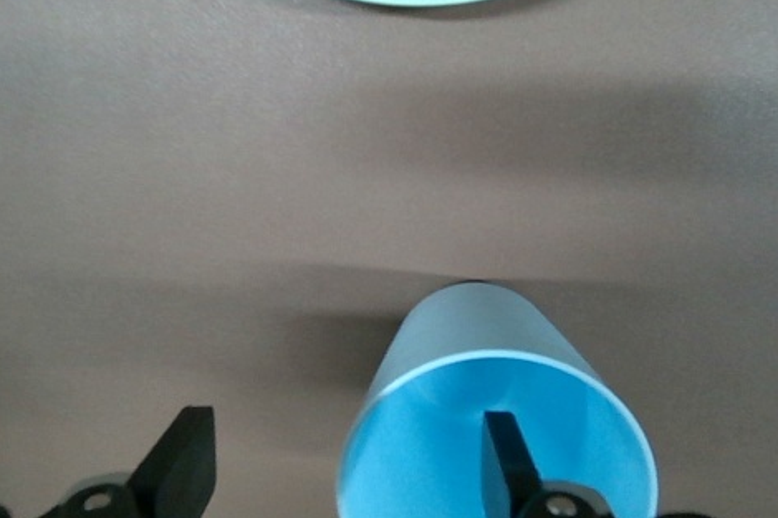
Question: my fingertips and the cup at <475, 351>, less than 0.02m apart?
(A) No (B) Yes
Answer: (A)

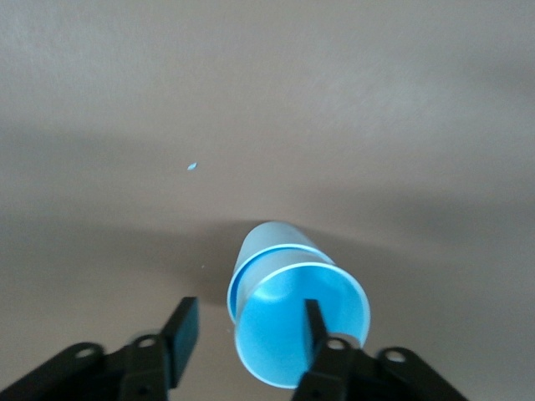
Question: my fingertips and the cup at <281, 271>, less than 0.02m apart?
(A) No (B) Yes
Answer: (A)

